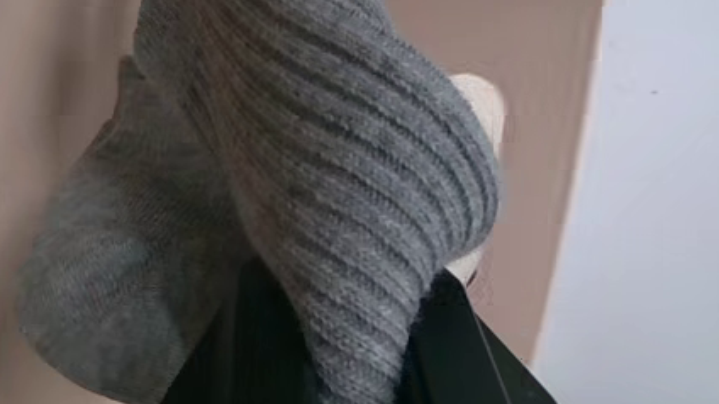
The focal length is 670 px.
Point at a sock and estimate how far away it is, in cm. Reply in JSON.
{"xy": [353, 155], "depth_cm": 6.5}
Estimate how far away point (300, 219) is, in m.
0.066
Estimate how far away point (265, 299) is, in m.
0.069
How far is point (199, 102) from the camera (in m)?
0.085
